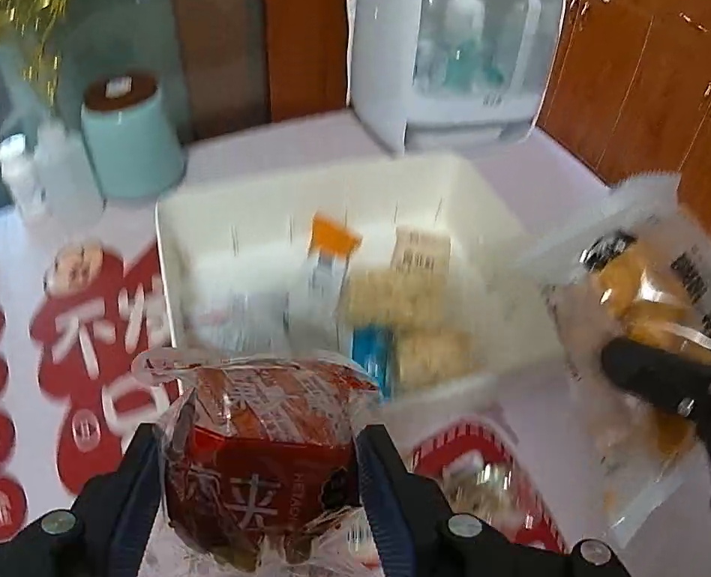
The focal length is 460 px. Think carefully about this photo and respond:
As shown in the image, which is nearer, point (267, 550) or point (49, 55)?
point (267, 550)

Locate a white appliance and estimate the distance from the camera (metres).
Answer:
(453,45), 0.491 metres

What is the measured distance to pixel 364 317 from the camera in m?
0.382

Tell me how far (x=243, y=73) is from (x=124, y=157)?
0.233 m

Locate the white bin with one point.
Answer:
[176, 277]

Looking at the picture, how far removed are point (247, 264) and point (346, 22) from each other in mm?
388

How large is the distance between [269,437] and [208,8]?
1.903ft

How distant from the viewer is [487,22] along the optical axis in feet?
1.622

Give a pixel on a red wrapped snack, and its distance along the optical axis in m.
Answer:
[261,467], 0.090 m

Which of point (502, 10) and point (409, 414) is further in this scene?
point (502, 10)

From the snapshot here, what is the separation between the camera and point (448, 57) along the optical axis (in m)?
0.495

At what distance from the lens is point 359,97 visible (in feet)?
1.944

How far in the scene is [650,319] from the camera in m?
0.135

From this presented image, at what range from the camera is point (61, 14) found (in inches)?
14.94

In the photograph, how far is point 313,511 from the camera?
0.095m

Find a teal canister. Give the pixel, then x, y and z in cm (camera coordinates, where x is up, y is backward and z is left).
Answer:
(130, 142), at (16.1, -43.3, 23.3)

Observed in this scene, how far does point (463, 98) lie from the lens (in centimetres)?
51.1

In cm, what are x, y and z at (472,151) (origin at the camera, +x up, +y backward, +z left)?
(19.1, -61.9, -17.1)

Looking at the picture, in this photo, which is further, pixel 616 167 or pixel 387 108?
pixel 616 167

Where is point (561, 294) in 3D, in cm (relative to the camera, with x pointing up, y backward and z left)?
(-0.1, -14.8, -7.1)

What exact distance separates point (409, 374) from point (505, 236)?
0.540 feet
